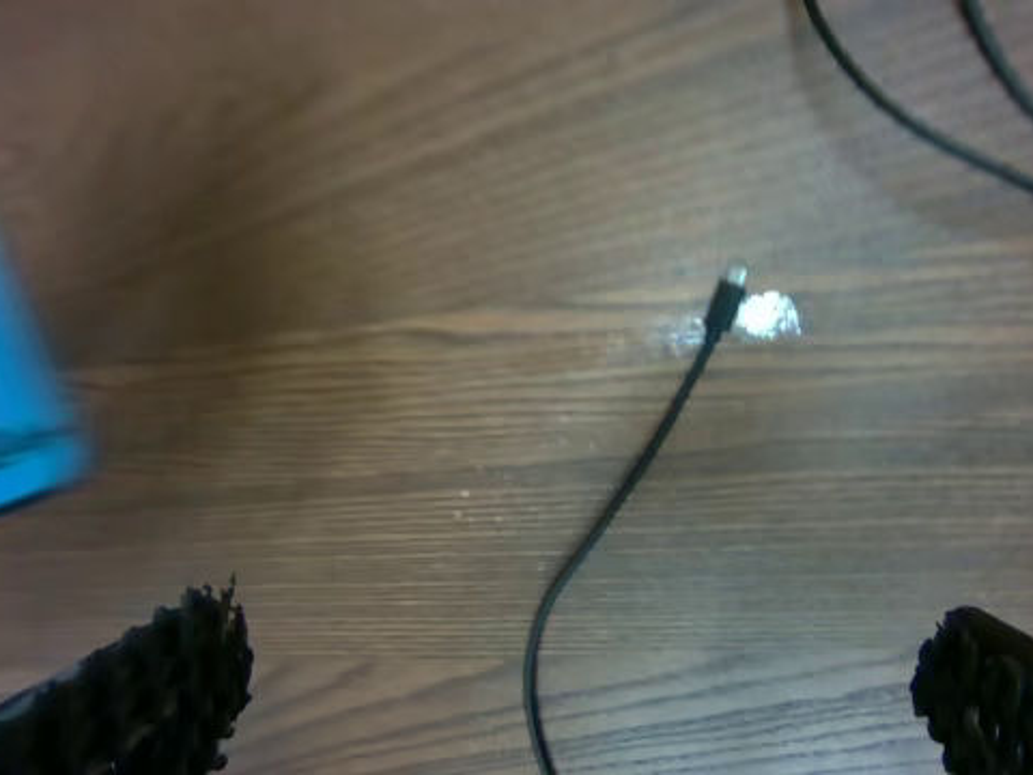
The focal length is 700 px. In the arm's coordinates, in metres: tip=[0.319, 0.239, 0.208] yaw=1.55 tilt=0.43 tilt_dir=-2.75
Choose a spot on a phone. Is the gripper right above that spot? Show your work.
Phone: pixel (1, 453)
Going straight down, the gripper lands at: (691, 446)
Error right in the picture ~ -0.138 m
Error up in the picture ~ 0.017 m
Picture right, in the arm's axes = (cos(yaw), sin(yaw)) = (cos(1.55), sin(1.55)) = (0.021, 1.000)
Picture up, in the arm's axes = (-sin(yaw), cos(yaw)) = (-1.000, 0.021)
Move = error right * picture right + error up * picture up = -0.138 * (0.021, 1.000) + 0.017 * (-1.000, 0.021) = (-0.020, -0.138) m
Target = tip + move = (0.319, 0.239) + (-0.020, -0.138) = (0.299, 0.101) m
Length of the move = sqrt((-0.020)**2 + (-0.138)**2) = 0.139 m
Lined up (within 0.02 m)? 0.139 >= 0.02, so no
